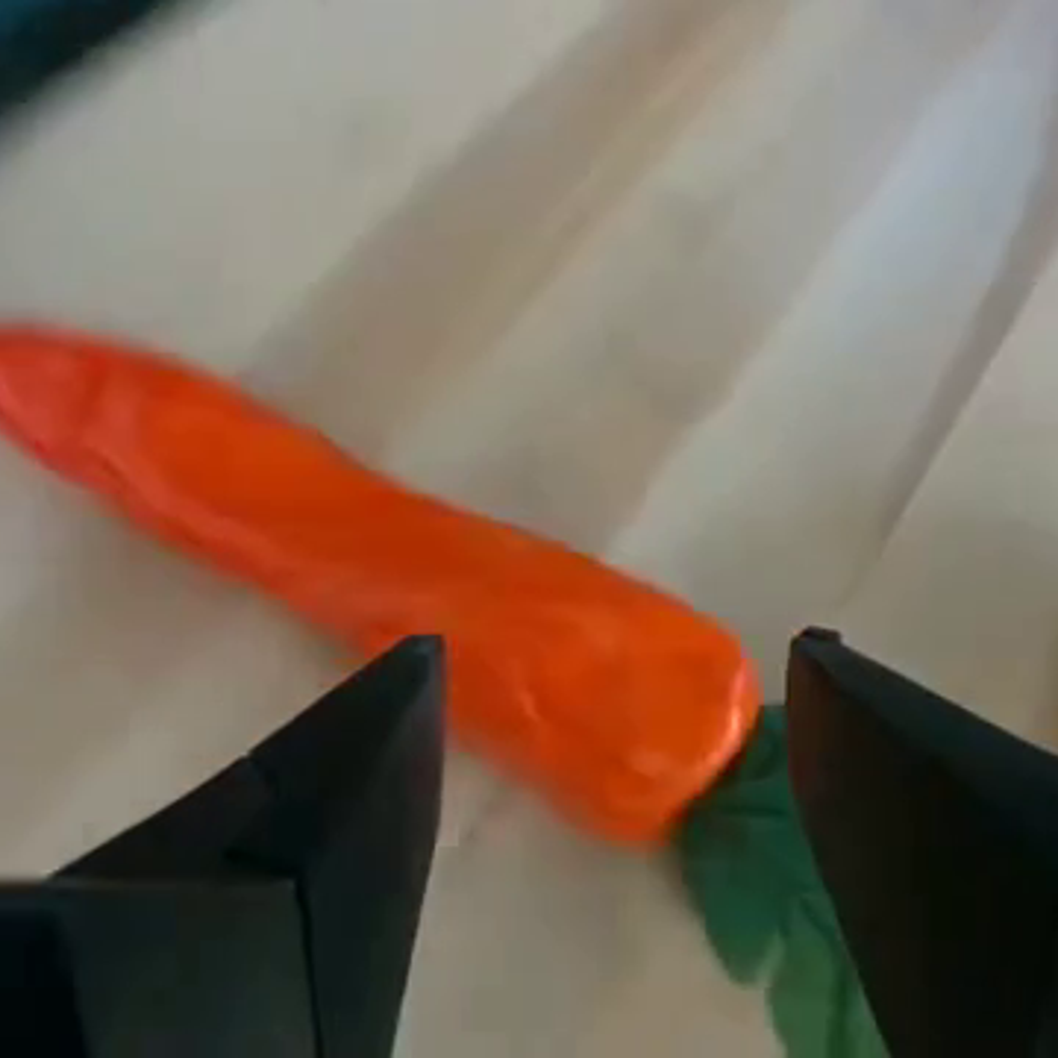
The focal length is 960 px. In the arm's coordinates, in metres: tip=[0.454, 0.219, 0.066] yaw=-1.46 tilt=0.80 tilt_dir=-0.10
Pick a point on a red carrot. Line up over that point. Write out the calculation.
Red carrot: at (601, 680)
Where the gripper would land: (555, 765)
Offset right in the image ≈ 0.004 m
Offset up in the image ≈ 0.012 m
Image right, in the arm's axes = (cos(yaw), sin(yaw)) = (cos(-1.46), sin(-1.46)) = (0.111, -0.994)
Image up, in the arm's axes = (-sin(yaw), cos(yaw)) = (0.994, 0.111)
Move = offset right × image right + offset up × image up = 0.004 × (0.111, -0.994) + 0.012 × (0.994, 0.111) = (0.012, -0.003) m
Target = tip + move = (0.454, 0.219) + (0.012, -0.003) = (0.466, 0.216) m
Distance to move = √(0.012² + (-0.003)²) = 0.012 m
Already lined up (within 0.02 m)? 0.012 < 0.02, so yes
